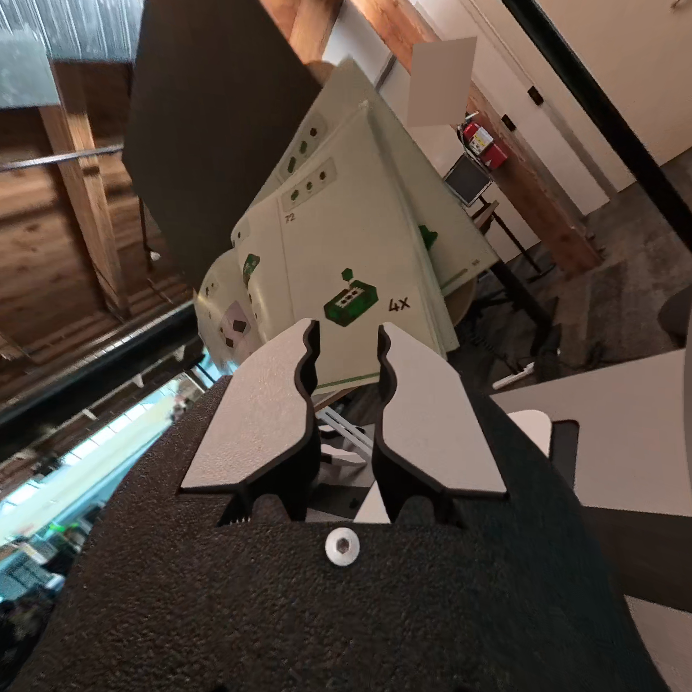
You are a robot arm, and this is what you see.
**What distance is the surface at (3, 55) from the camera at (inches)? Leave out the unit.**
46.7

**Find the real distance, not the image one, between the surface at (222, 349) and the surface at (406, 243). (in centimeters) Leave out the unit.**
27.0

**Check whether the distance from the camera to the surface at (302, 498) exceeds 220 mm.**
yep

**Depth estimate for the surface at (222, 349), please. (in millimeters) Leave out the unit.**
363

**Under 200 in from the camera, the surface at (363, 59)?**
yep

